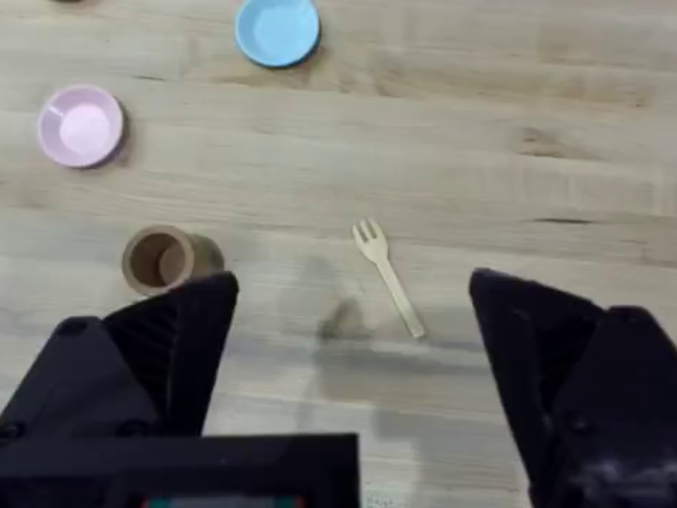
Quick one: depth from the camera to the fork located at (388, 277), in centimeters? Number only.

44.9

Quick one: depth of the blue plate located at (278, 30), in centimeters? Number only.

48.5

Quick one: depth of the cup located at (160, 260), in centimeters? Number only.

43.6

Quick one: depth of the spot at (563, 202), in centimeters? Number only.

45.4

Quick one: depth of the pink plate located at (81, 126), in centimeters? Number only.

48.2

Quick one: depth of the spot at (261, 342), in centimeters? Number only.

45.2

